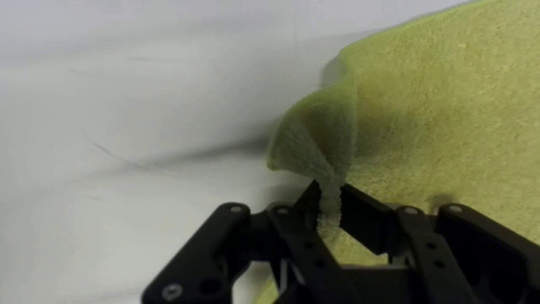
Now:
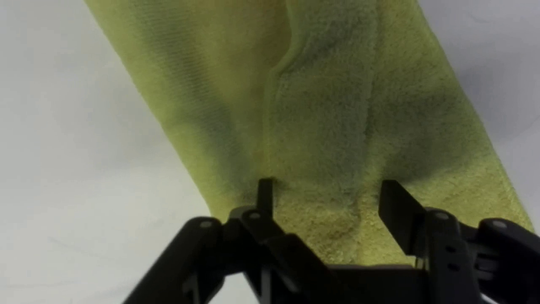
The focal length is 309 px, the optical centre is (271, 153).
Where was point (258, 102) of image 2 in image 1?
out of view
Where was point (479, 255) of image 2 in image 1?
on the gripper
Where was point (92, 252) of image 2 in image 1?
out of view
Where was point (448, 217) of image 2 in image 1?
on the gripper
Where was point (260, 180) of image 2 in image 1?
moved
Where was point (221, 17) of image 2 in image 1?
out of view
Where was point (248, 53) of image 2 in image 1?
out of view
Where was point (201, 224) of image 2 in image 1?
on the gripper
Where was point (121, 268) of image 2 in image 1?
out of view
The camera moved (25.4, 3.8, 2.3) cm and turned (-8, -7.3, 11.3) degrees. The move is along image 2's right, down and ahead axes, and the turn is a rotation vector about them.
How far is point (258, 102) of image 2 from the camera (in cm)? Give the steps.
Match in image 1: out of view, so can't triangulate
Depth ≈ 15.6 cm
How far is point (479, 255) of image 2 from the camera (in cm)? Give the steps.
Match in image 1: it moves with the camera, so can't triangulate
Depth ≈ 11.4 cm
